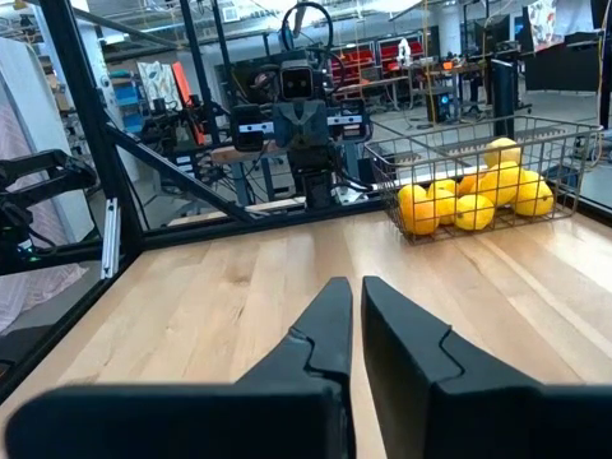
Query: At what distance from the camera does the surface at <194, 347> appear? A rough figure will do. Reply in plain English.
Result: It's about 433 millimetres away.
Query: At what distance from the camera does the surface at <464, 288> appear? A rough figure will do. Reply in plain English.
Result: It's about 443 millimetres away.
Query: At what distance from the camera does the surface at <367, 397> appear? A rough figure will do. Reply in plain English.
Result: It's about 317 millimetres away.
